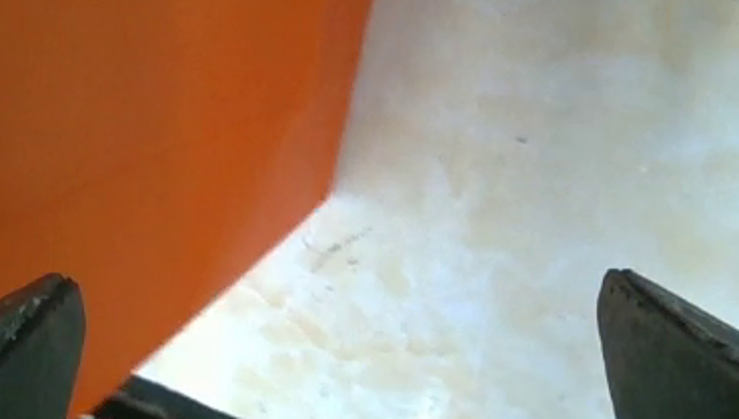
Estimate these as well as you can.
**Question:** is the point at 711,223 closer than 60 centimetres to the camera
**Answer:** Yes

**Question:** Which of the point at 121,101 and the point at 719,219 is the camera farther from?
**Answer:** point at 719,219

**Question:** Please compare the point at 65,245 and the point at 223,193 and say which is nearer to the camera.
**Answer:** point at 65,245

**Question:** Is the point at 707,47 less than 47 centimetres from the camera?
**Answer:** Yes

